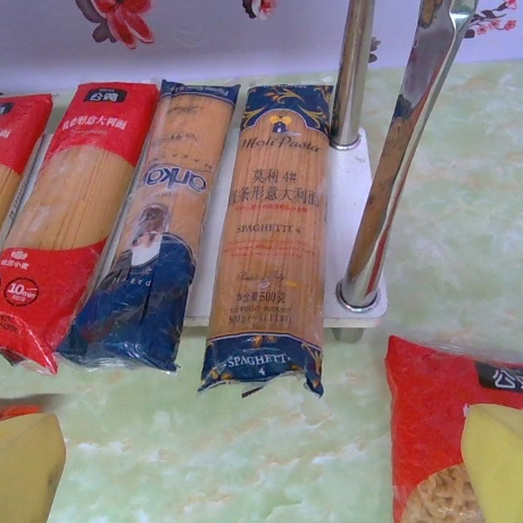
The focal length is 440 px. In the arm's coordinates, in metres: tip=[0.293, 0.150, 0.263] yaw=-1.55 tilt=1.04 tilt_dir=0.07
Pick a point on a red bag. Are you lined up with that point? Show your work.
Red bag: pixel (433, 405)
Going straight down, the gripper lands at: (297, 519)
Error right in the image ≈ 0.097 m
Error up in the image ≈ 0.061 m
Image right, in the arm's axes = (cos(yaw), sin(yaw)) = (cos(-1.55), sin(-1.55)) = (0.021, -1.000)
Image up, in the arm's axes = (-sin(yaw), cos(yaw)) = (1.000, 0.021)
Move = error right * image right + error up * image up = 0.097 * (0.021, -1.000) + 0.061 * (1.000, 0.021) = (0.063, -0.096) m
Target = tip + move = (0.293, 0.150) + (0.063, -0.096) = (0.356, 0.054) m
Distance to move = sqrt(0.063^2 + (-0.096)^2) = 0.115 m
Lined up (within 0.02 m)? 0.115 >= 0.02, so no
